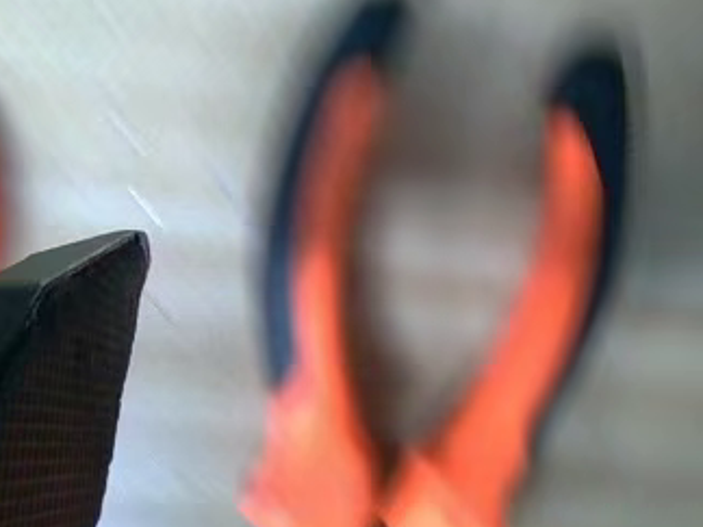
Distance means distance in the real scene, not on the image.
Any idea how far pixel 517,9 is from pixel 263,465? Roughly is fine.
Around 4 inches.

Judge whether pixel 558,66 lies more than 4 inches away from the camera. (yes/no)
Yes.

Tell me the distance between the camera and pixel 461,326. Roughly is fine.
Around 6 inches.

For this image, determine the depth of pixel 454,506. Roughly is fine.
Around 5 inches.

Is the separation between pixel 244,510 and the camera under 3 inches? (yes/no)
No.

